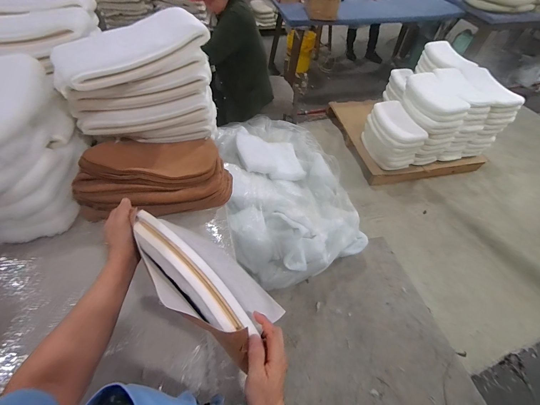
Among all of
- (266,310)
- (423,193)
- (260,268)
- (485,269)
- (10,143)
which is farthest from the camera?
(423,193)

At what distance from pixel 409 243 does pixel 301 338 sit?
3.152 feet

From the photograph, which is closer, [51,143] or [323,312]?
[51,143]

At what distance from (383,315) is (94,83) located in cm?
165.8

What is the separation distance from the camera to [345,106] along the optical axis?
2.409 meters

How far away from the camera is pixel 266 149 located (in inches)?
65.21

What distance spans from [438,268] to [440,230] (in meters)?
0.285

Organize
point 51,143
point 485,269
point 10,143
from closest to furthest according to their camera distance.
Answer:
1. point 10,143
2. point 51,143
3. point 485,269

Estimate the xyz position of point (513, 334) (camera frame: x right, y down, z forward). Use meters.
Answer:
(1.308, 0.710, 1.372)

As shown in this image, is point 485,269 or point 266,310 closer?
point 266,310

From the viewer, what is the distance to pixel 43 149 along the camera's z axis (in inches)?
30.78

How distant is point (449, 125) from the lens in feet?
5.440

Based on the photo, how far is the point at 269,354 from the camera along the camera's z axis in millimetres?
430

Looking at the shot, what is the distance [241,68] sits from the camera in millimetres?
1605

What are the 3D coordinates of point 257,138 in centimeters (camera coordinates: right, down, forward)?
(-8.1, -41.1, 164.0)

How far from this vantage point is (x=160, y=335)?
26.43 inches

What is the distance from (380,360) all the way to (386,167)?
4.010 feet

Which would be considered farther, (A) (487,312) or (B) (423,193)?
(B) (423,193)

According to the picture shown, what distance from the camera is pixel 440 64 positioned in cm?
215.1

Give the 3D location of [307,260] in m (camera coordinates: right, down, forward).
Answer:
(0.185, 0.282, 1.241)

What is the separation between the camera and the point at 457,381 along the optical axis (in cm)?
124.3

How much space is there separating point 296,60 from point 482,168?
74.25 inches

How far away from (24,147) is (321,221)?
1207mm
